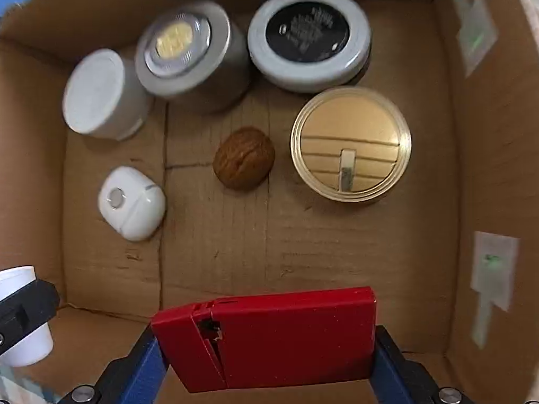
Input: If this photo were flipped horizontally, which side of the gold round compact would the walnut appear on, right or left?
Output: right
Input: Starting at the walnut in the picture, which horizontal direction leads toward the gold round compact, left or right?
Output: right
